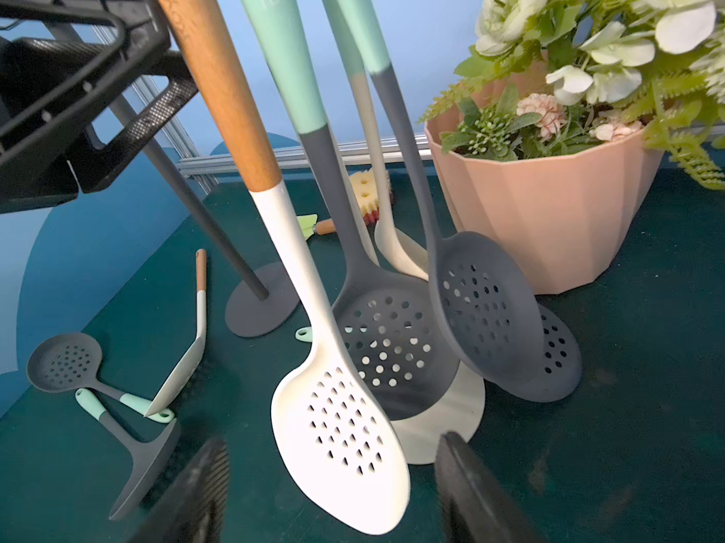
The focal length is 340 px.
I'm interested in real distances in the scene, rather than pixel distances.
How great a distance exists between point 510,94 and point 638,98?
0.088m

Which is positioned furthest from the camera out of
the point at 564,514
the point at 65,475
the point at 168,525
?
the point at 65,475

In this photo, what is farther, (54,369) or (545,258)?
(54,369)

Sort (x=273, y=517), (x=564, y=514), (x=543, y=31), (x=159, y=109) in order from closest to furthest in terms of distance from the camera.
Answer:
1. (x=159, y=109)
2. (x=543, y=31)
3. (x=564, y=514)
4. (x=273, y=517)

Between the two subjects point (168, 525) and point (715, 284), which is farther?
point (715, 284)

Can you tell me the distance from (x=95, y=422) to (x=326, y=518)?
396 millimetres

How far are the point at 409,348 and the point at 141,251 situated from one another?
74.5 centimetres

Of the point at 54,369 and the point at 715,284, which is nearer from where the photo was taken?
the point at 715,284

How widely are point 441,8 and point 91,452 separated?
729 mm

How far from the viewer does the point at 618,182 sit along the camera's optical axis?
0.953ft

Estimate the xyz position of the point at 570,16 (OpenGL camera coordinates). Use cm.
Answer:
(13.5, 15.7, -24.1)

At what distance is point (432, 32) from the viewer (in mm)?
475

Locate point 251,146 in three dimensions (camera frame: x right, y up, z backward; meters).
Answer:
(-0.048, 0.051, -0.144)

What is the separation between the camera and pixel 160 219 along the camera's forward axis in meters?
0.784

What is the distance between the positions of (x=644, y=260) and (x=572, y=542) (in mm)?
278

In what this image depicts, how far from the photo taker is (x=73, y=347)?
549 mm

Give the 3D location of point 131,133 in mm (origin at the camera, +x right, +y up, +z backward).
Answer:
(-118, 66, -161)

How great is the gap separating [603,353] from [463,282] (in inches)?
7.62

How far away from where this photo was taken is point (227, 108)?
0.133 meters

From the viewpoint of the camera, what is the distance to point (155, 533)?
0.195 ft

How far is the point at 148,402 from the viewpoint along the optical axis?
1.524 feet

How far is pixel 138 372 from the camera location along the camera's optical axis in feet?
1.700

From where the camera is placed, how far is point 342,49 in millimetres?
167
